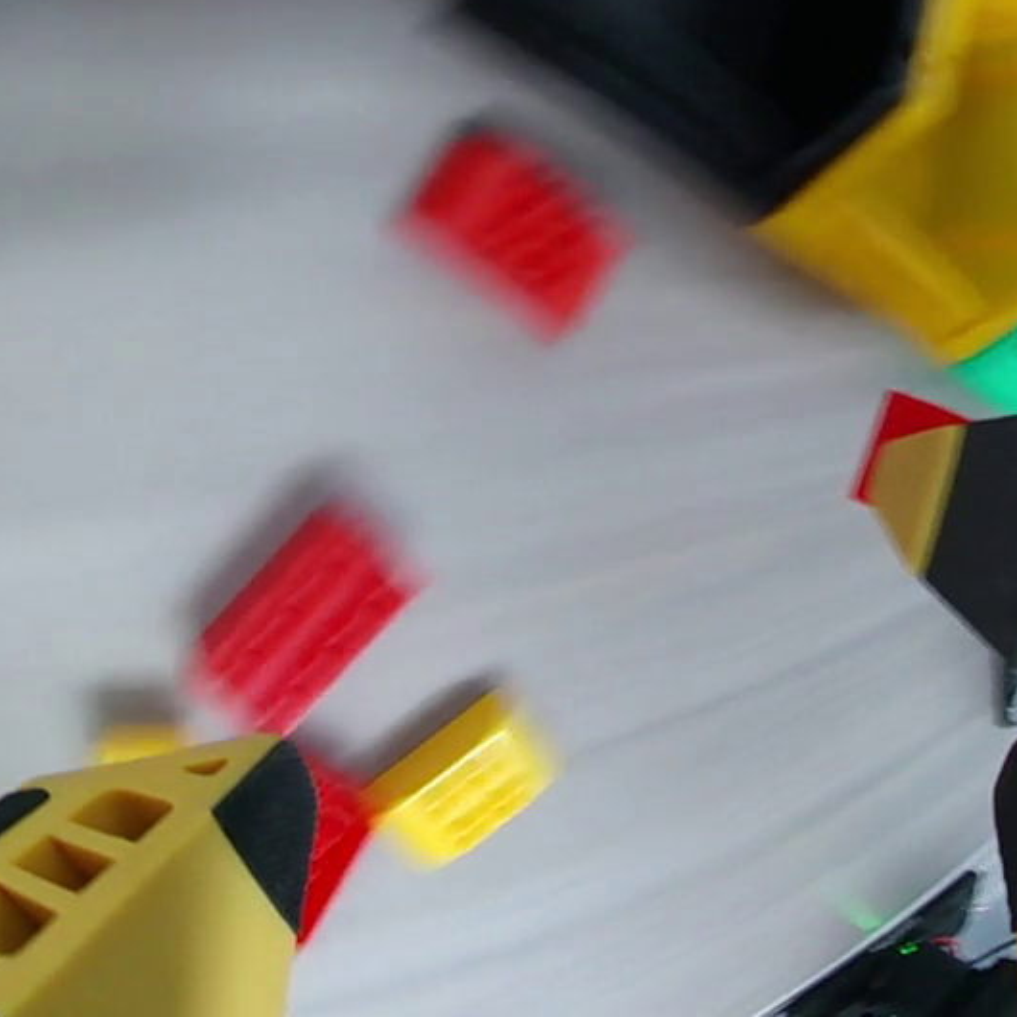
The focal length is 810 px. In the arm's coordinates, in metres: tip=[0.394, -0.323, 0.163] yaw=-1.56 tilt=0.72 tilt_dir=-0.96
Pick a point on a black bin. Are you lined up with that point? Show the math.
Black bin: at (739, 6)
Going straight down, the gripper lands at: (336, 569)
Offset right in the image ≈ 0.144 m
Offset up in the image ≈ 0.179 m
Image right, in the arm's axes = (cos(yaw), sin(yaw)) = (cos(-1.56), sin(-1.56)) = (0.011, -1.000)
Image up, in the arm's axes = (-sin(yaw), cos(yaw)) = (1.000, 0.011)
Move = offset right × image right + offset up × image up = 0.144 × (0.011, -1.000) + 0.179 × (1.000, 0.011) = (0.181, -0.142) m
Goal = tip + move = (0.394, -0.323) + (0.181, -0.142) = (0.575, -0.465) m
Distance to move = √(0.181² + (-0.142)²) = 0.230 m
Lined up (within 0.02 m)? 0.230 ≥ 0.02, so no
